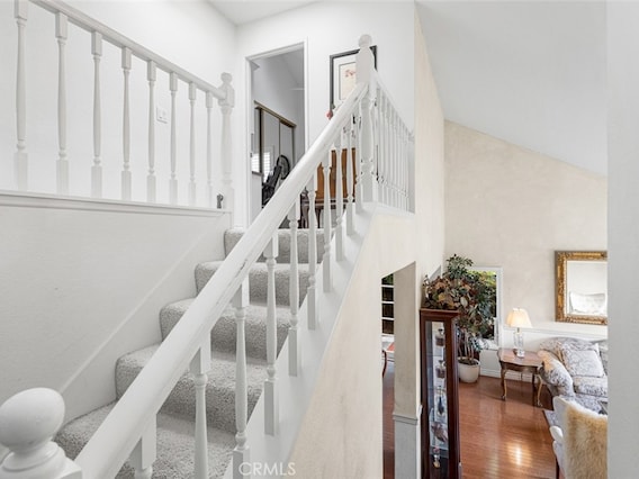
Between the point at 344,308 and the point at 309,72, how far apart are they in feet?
9.59

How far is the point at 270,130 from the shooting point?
4.52m

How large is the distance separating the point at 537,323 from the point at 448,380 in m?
3.67

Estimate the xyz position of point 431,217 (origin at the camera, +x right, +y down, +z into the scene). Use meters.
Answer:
(1.41, -0.28, 4.39)

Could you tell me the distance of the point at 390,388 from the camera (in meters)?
5.84

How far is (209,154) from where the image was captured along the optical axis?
2.12 m

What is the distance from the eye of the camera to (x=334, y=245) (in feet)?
5.07

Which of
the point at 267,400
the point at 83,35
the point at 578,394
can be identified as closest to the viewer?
the point at 267,400

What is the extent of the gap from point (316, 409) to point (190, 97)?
5.87 feet

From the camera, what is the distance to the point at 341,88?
11.1 feet

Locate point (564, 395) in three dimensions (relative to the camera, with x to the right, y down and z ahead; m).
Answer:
(3.40, 2.17, 4.89)

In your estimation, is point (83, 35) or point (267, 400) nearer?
point (267, 400)

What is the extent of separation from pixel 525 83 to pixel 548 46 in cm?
77

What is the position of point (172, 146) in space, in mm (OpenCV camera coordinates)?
(-824, -519, 1874)

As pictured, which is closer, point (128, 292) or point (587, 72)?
point (128, 292)

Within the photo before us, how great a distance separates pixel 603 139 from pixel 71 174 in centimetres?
555

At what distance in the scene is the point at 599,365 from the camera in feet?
17.3

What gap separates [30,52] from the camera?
2013mm

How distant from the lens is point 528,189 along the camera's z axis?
20.1 ft

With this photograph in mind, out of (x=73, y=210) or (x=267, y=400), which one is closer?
(x=267, y=400)

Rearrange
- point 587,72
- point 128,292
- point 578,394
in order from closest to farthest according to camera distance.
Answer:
point 128,292 < point 587,72 < point 578,394

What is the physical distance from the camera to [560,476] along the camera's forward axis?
4069 millimetres

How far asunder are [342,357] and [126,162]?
1.36 metres
